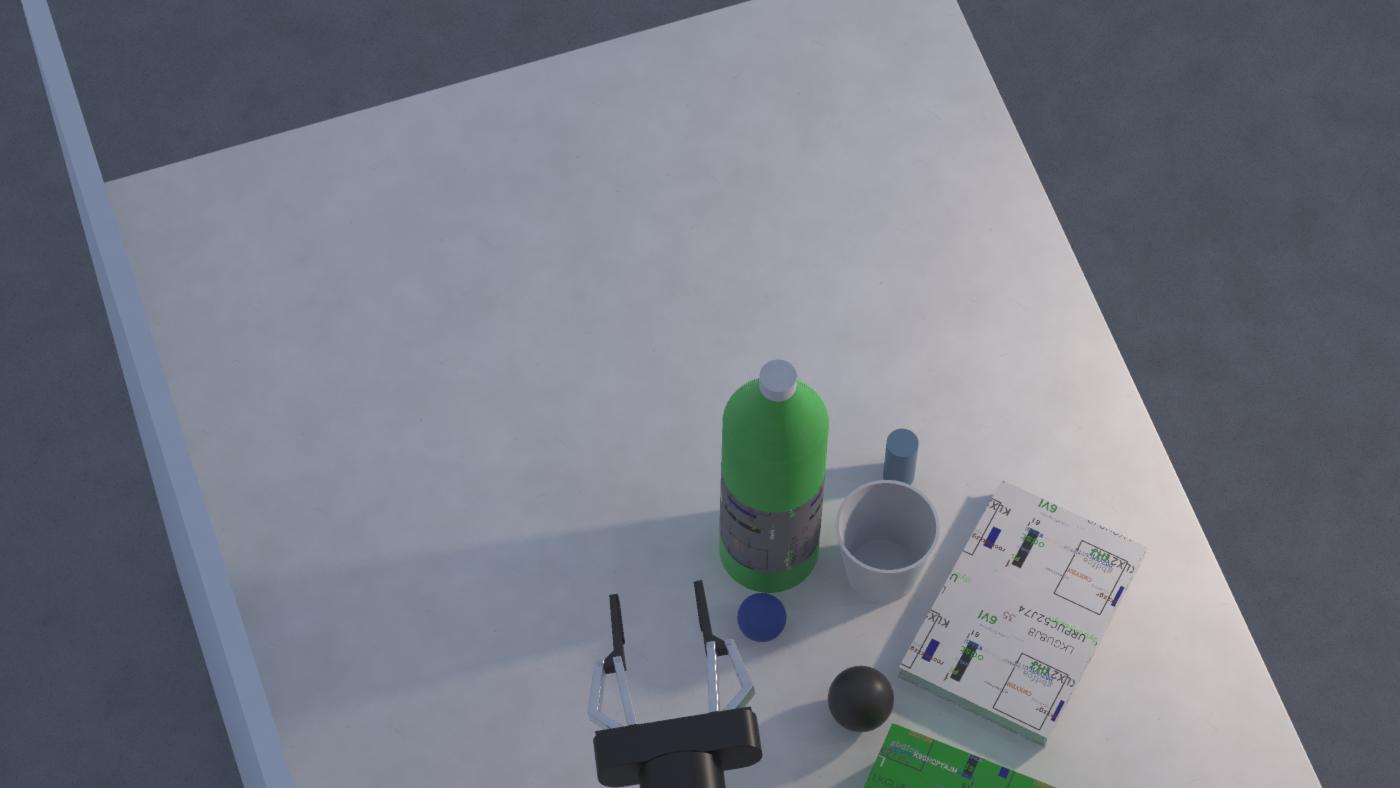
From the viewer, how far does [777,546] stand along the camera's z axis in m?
3.04

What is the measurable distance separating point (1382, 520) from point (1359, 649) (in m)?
0.17

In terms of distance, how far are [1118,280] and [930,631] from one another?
123.9cm

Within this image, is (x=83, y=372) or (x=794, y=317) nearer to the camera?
(x=794, y=317)

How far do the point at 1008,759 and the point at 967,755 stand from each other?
8.3 cm

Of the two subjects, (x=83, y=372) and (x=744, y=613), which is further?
(x=83, y=372)

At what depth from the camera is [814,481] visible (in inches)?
116.98

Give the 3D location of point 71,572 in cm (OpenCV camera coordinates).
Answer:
(-71.2, 20.2, 404.1)

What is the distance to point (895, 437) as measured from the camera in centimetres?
312.8

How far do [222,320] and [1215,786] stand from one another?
98.5cm

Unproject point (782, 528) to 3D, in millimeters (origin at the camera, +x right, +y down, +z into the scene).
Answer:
(70, 114, 3015)

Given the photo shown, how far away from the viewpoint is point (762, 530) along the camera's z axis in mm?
3018

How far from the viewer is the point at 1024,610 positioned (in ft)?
10.15

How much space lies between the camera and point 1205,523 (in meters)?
4.08

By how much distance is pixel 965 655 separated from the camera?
3073 mm

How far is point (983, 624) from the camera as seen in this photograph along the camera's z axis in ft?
10.13

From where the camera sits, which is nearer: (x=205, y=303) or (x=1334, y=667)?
(x=205, y=303)

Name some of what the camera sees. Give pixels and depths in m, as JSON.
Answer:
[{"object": "book", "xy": [1022, 613], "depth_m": 3.093}]
